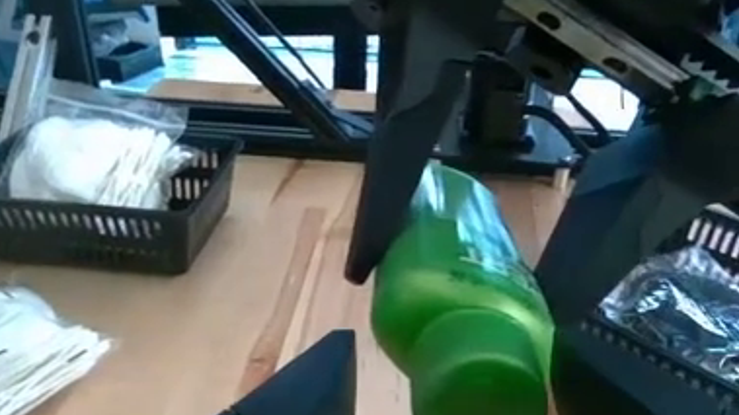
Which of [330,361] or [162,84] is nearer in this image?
[330,361]

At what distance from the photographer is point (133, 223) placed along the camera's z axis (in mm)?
371

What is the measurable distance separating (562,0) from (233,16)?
40.4 cm

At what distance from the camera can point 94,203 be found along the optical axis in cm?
38.9

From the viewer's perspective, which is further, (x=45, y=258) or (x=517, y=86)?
(x=517, y=86)

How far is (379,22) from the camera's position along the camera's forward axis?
0.536 feet

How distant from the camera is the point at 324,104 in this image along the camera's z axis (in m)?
0.538

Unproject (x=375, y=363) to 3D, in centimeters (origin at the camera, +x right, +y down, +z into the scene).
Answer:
(0.4, 8.3, 33.2)

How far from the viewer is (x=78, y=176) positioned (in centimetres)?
39.2

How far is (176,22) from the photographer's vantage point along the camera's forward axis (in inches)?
32.47

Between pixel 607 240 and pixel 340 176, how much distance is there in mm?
398

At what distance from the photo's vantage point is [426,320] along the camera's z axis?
0.362ft

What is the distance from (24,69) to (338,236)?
0.283 m

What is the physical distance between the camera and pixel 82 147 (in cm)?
40.3

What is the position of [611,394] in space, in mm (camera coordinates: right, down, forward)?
(31, 24, 79)

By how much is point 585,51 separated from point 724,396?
17.8cm

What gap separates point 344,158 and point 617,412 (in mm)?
480

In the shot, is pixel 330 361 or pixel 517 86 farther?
pixel 517 86

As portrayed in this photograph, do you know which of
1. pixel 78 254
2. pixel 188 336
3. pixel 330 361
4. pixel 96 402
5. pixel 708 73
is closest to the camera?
pixel 330 361

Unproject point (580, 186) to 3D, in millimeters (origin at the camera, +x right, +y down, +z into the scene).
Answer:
(58, -6, 173)

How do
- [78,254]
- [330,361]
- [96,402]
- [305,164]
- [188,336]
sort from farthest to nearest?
[305,164] → [78,254] → [188,336] → [96,402] → [330,361]

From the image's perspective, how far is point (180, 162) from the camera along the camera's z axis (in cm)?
44.0
